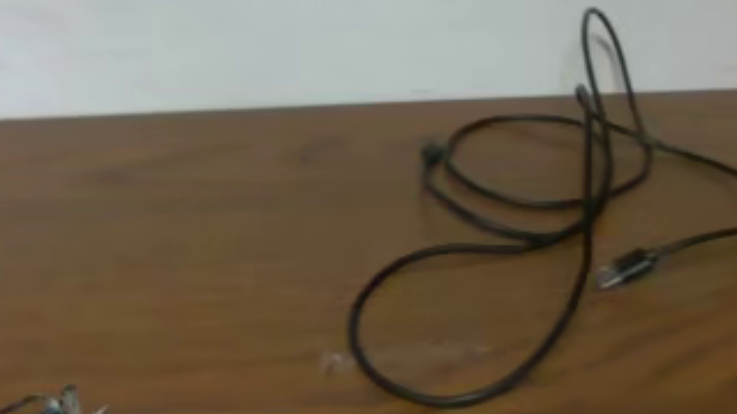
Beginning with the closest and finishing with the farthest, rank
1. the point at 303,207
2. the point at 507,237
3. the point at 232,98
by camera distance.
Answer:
the point at 507,237 < the point at 303,207 < the point at 232,98

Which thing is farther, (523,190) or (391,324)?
(523,190)

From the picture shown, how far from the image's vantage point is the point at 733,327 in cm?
37.0

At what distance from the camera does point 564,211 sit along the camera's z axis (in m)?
0.472

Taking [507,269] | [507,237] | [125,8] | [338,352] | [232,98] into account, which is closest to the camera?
[338,352]

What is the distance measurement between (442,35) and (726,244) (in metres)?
0.278

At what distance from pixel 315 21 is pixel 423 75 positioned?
0.320 ft

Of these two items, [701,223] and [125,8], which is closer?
[701,223]

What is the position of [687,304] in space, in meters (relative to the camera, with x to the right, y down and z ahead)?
(0.171, 0.052, 0.387)

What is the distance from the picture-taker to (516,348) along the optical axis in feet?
1.192

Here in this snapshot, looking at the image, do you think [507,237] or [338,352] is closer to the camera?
[338,352]

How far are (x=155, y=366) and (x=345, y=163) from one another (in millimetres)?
220

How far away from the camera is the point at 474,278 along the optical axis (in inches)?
16.29

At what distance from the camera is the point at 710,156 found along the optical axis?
530 mm

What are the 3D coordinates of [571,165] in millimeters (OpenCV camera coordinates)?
(146, -30, 524)

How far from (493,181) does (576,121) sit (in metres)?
0.122

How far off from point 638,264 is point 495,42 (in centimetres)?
26.1

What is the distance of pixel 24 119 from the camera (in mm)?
607

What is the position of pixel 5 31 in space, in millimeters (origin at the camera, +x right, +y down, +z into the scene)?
(-265, -130, 578)

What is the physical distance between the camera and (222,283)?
0.417m

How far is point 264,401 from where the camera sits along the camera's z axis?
0.340 m

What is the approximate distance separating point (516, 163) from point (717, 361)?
219 millimetres

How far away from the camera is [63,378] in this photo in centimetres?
35.7
